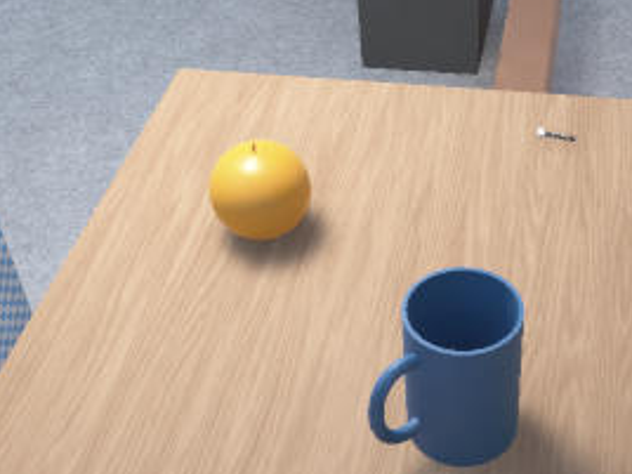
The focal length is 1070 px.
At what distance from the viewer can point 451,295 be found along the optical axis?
2.320 ft

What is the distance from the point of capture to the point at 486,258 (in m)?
0.858

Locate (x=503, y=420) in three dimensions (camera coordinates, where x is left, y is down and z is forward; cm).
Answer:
(-12.2, 11.9, 69.1)

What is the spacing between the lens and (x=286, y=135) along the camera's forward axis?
1006 mm

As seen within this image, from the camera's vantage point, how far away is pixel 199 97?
1065 mm

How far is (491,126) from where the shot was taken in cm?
99.1

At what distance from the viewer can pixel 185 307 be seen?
2.779 ft

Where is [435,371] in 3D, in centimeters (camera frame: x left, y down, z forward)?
(-7.3, 8.2, 65.5)

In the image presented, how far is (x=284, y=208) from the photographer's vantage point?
0.856m

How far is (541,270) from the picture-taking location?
84.2 centimetres

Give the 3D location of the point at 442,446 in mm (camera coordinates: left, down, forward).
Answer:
(-83, 138, 701)

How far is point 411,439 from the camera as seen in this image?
0.731 m
